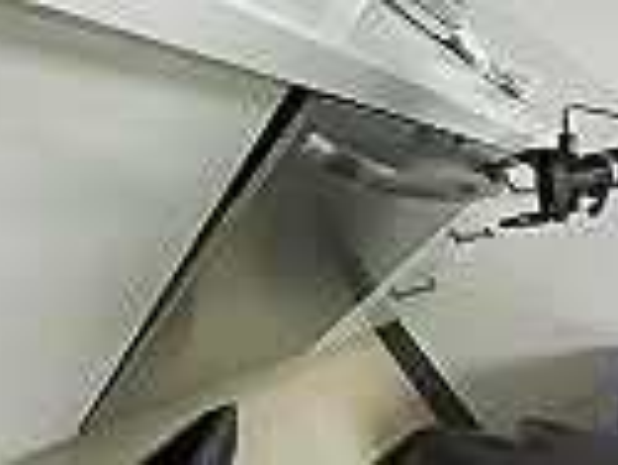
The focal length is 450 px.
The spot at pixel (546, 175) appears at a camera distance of 0.71 m.
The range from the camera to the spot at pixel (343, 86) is 0.39 m.
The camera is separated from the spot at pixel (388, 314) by 1.46 m.
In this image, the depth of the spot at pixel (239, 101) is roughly 0.38 m.
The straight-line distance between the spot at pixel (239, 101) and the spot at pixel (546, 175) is 0.54 m.
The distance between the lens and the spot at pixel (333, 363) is 1.44 m.
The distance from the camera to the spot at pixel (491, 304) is 1.37 m.
